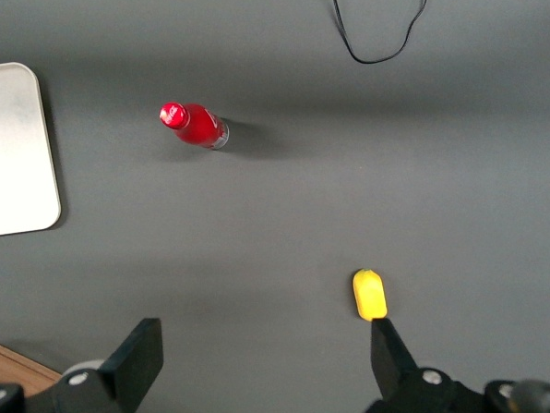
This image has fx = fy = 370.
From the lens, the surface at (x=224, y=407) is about 656 millimeters away.
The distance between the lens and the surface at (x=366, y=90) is 580 millimeters.
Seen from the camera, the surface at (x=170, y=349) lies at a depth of 667 millimeters.
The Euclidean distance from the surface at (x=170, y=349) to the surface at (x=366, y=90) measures 561 millimeters.
